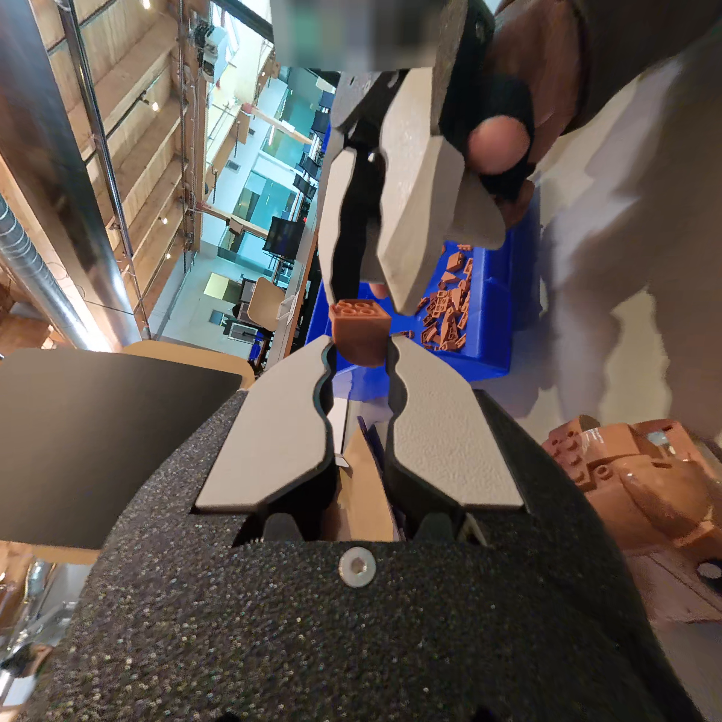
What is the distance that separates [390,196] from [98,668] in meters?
0.13

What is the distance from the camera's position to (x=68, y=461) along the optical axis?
0.46 metres

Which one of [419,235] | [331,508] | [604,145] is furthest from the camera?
[331,508]

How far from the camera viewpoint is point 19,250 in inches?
90.04

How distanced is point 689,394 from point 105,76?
6.05m

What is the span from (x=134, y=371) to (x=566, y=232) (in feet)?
2.08

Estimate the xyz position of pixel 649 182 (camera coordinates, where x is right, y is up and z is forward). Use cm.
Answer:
(17.6, 10.8, 18.4)

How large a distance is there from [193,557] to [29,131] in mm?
3262

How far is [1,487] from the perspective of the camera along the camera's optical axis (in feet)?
1.43

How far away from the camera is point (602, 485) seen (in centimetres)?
10.7

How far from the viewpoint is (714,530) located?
0.289ft

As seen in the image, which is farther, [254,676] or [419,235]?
[419,235]

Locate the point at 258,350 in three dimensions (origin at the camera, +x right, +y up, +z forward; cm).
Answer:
(-154.2, 15.5, 454.1)

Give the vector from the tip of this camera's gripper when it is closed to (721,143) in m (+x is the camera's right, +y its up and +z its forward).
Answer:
(0.189, 0.104, 0.014)

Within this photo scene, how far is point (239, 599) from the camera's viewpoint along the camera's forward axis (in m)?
0.05

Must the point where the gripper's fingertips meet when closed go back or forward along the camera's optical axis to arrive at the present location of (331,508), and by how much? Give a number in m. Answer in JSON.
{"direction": "forward", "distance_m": 0.284}

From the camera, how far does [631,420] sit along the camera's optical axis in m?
0.16

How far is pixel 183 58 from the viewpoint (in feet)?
14.84

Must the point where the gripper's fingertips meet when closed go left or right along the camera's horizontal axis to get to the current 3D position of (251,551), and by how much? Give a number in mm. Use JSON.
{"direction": "left", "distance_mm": 18}

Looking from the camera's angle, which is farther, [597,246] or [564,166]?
[564,166]

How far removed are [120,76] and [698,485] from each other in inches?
241.47

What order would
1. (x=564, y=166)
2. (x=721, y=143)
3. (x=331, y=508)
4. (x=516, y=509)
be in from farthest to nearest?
(x=331, y=508) → (x=564, y=166) → (x=721, y=143) → (x=516, y=509)

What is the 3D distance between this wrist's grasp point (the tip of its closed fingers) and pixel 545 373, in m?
0.14

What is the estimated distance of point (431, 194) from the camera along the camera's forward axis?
9.8 centimetres

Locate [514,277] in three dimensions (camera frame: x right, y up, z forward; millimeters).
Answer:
(131, 71, 258)

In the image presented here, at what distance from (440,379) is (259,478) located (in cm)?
6.1

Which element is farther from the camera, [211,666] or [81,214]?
[81,214]
